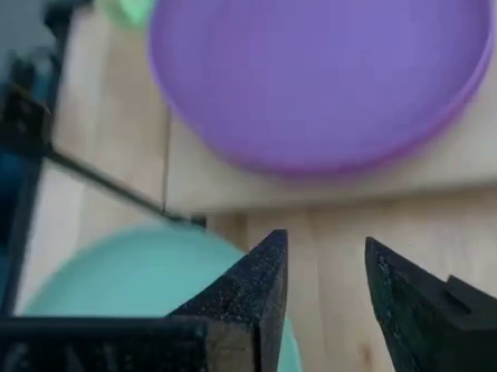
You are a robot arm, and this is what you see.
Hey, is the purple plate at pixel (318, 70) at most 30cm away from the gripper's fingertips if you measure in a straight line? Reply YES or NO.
YES.
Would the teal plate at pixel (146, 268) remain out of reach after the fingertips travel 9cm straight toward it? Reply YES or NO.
YES.
